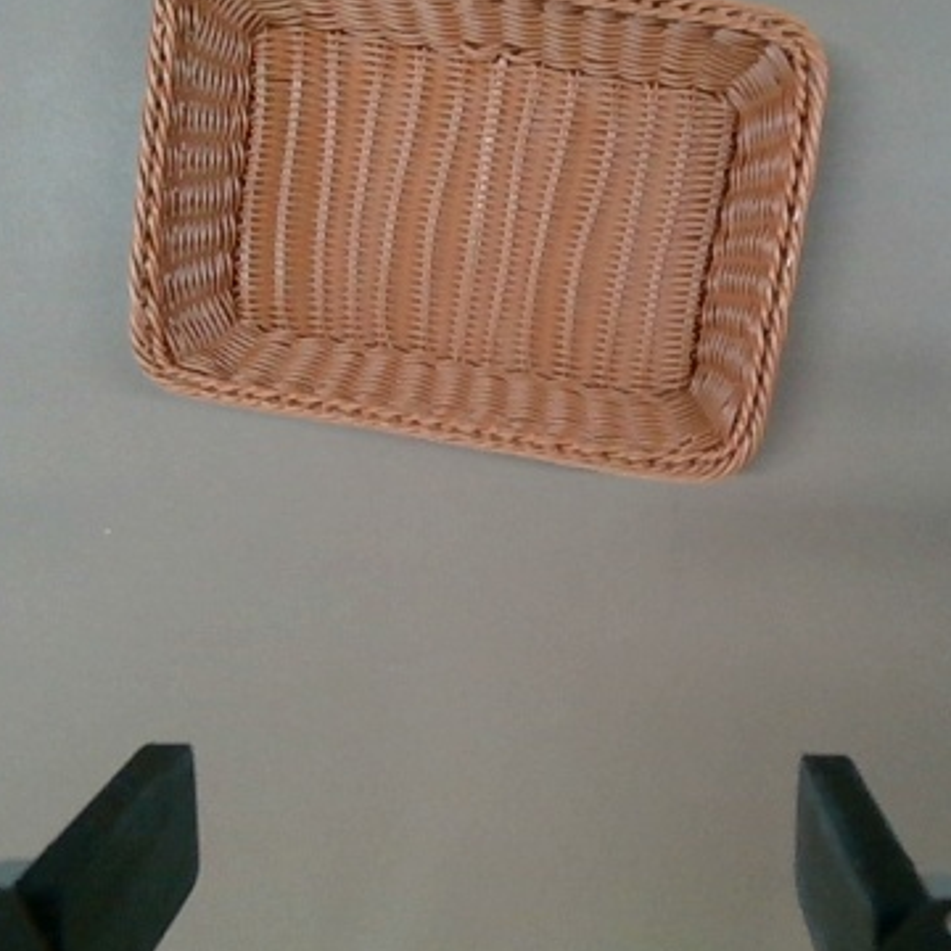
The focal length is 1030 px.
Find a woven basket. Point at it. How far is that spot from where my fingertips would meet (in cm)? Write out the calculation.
Where the fingertips would meet: at (498, 810), depth ≈ 16.4 cm
Woven basket: at (463, 199), depth ≈ 58.6 cm
Ahead = object depth − fingertip depth = 58.6 − 16.4 = 42.2 cm
Right of the fingertips ≈ -4.7 cm
Down from the fingertips ≈ -19.0 cm
Total distance = √(ahead² + right² + down²) = √(42.2² + (-4.7)² + (-19.0)²) = 46.5 cm
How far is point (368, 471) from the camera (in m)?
0.621
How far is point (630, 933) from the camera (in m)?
0.671
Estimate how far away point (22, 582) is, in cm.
64.1
